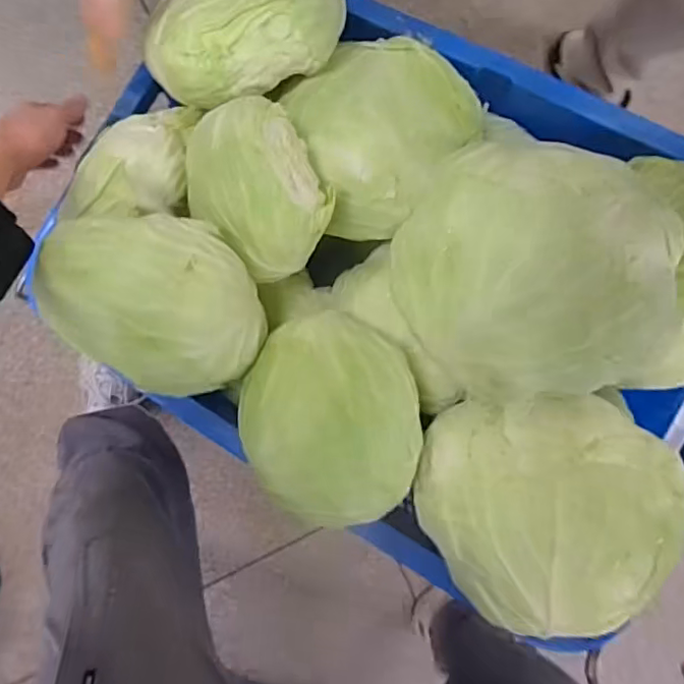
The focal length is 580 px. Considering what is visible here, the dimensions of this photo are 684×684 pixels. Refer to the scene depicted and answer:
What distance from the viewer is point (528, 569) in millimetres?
476

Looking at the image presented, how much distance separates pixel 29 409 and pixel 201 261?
0.688 m

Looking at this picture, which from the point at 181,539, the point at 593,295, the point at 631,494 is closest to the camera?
the point at 593,295

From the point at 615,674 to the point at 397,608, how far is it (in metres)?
0.565

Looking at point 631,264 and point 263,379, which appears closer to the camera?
point 631,264

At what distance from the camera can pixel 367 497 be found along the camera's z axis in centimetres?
48.1

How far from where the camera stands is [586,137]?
59.7cm

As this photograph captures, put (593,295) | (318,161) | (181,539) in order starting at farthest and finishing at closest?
1. (181,539)
2. (318,161)
3. (593,295)

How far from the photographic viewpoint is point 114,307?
439 mm

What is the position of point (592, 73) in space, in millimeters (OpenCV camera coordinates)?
(511, -554, 1170)

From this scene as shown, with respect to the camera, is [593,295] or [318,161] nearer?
[593,295]

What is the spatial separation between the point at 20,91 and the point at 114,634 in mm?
807

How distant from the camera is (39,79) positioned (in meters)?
0.840

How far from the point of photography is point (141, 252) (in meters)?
0.421

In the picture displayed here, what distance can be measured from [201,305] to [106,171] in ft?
0.562

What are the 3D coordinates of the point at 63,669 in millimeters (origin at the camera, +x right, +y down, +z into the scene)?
(-202, 231, 436)

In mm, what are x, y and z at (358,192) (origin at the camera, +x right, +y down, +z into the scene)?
(14, -135, 507)

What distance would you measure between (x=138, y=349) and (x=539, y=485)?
12.94 inches

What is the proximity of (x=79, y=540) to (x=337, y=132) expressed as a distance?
1.355ft

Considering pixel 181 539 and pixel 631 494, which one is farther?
pixel 181 539

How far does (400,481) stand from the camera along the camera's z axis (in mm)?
486

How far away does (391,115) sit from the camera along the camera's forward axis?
1.648 ft

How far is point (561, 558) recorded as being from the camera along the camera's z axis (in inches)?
18.40
